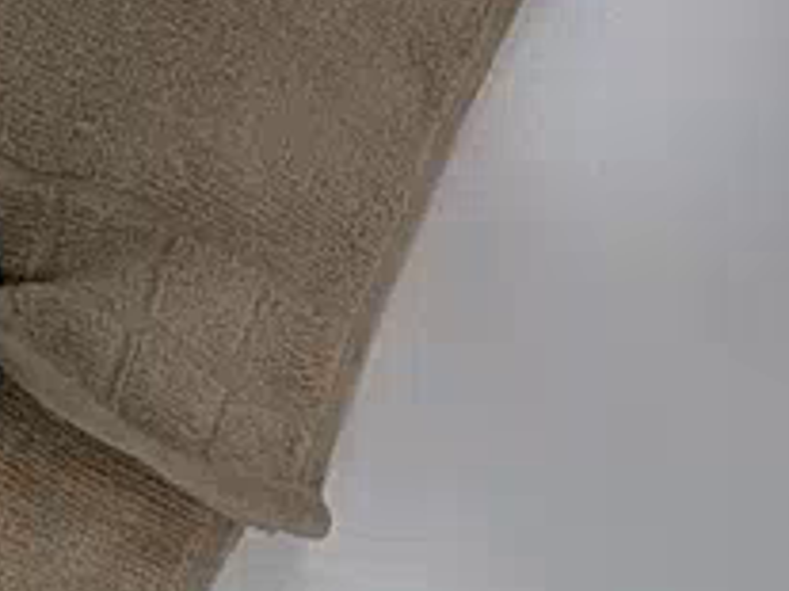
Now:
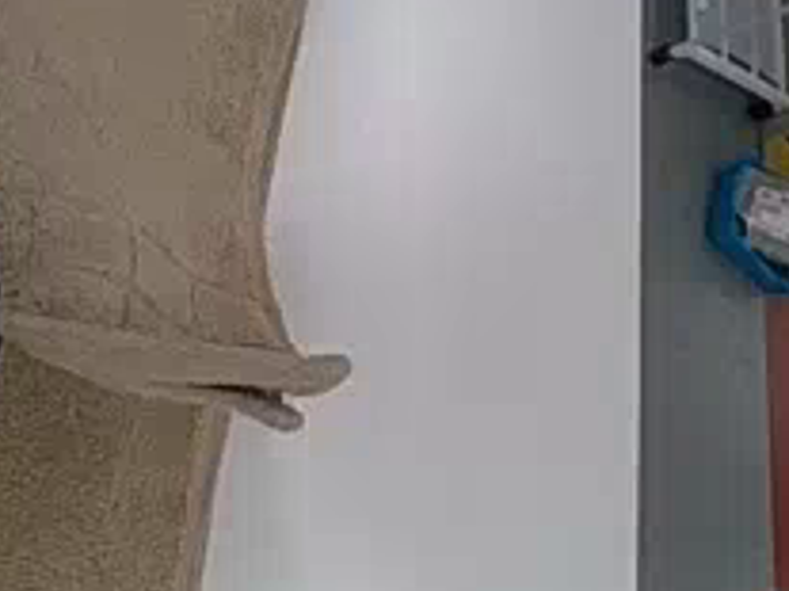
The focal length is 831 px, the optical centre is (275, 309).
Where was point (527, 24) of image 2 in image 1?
[781, 119]
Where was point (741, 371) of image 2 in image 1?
out of view
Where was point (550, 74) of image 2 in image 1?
out of view
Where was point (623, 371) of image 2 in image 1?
out of view
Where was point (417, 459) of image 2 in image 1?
out of view
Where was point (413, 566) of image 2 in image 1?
out of view
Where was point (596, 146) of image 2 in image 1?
out of view
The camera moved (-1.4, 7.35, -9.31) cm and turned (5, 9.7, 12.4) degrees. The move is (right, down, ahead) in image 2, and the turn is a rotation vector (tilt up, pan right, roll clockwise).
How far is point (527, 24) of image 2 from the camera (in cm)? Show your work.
In image 1: (781, 119)
Lens distortion: small
Without the rotation = (781, 119) rotated by (-5, -9.7, -12.4) degrees = (559, 126)
Shift in y = 126 - 24 = 102 px
Pixels from centre = 126 - 309 = -183 px
Depth = (focal length * move down - pixels from centre * move ahead) / shift = (831 * 7.35 - (-183) * (-9.31)) / 102 = (6107.85 - 1703.73) / 102 = 4404.12 / 102 = 43.2 cm
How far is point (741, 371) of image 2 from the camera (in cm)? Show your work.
In image 1: out of view, so can't triangulate
Depth ~ 191.3 cm
